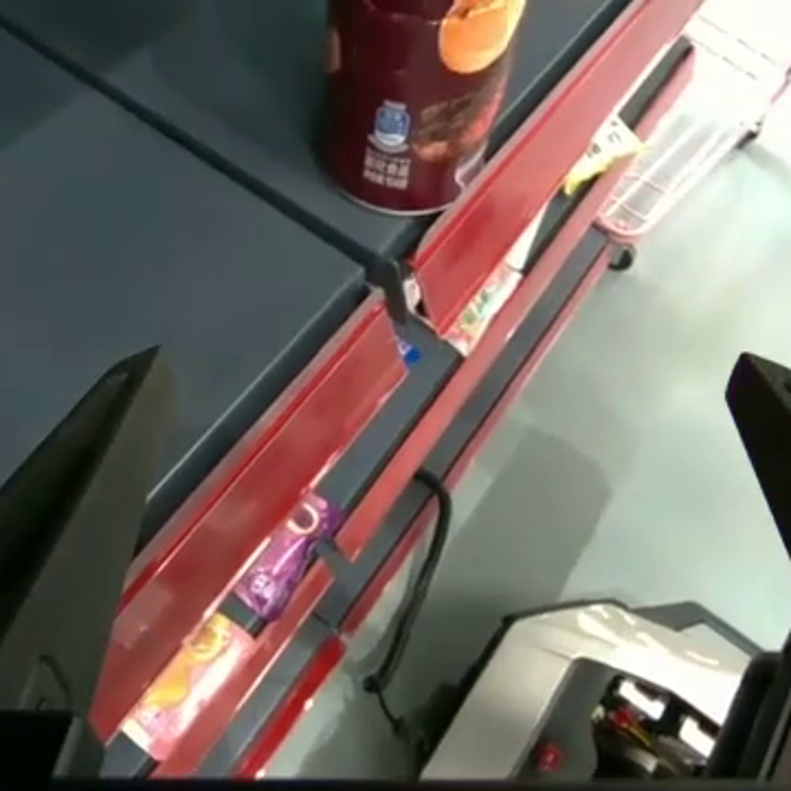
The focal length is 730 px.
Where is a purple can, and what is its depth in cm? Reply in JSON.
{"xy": [273, 578], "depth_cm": 60.6}
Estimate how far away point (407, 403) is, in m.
0.705
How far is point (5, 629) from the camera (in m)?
0.072
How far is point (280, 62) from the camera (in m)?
0.304
